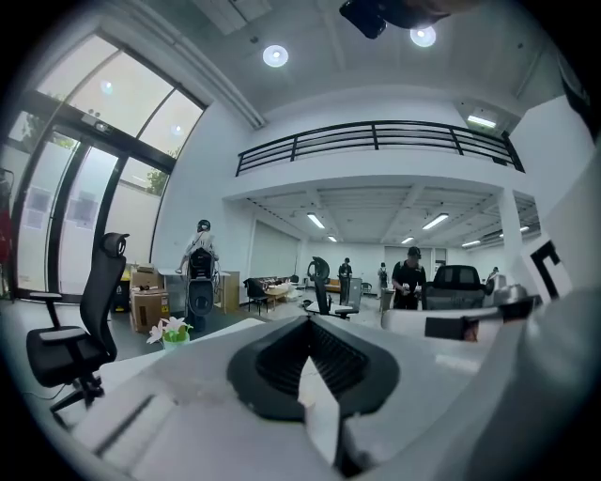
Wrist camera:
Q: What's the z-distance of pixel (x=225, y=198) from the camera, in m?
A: 2.98 m
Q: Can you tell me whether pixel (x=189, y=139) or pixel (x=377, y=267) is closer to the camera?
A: pixel (x=189, y=139)
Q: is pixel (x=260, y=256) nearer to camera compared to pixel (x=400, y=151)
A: no
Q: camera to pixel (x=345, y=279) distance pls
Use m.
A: 4.28 m
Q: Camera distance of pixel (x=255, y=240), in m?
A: 4.07 m
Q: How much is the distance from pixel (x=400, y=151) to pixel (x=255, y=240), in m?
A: 3.94 m
